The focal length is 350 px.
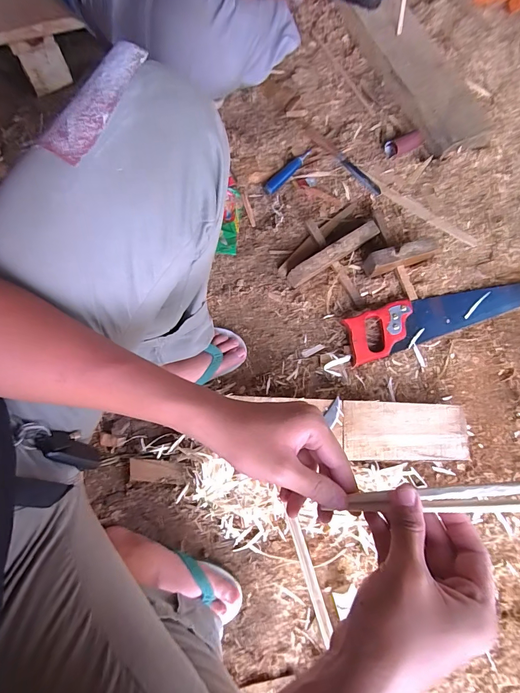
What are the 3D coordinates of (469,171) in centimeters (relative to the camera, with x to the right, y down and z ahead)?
(43.8, -36.6, 73.7)

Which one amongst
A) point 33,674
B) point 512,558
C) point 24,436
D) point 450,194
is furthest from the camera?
point 450,194

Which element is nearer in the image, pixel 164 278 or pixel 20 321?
pixel 20 321

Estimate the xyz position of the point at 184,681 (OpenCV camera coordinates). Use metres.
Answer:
(-0.067, 0.296, 0.311)

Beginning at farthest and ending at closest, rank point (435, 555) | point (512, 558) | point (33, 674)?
1. point (512, 558)
2. point (33, 674)
3. point (435, 555)

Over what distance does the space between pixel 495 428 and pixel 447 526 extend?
0.443 meters

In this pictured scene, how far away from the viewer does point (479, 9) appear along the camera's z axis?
84.9 centimetres

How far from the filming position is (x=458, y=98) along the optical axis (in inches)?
28.62

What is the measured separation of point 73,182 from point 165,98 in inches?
3.78

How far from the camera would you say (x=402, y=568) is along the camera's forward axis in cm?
23.2

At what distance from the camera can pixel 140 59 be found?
26.8cm

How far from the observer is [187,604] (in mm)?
470

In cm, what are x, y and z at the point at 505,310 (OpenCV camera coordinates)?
(46.1, -6.7, 66.3)

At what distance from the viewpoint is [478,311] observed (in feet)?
2.166

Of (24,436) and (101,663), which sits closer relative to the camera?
(101,663)

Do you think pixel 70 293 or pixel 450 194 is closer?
pixel 70 293

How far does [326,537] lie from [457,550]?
355 mm

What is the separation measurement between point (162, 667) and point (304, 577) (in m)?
0.319

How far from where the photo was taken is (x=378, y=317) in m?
0.653

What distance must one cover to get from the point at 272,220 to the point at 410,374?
1.340 ft

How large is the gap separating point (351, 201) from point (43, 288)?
0.612m

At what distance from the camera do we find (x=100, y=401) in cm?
29.4

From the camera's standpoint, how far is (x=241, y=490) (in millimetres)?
594
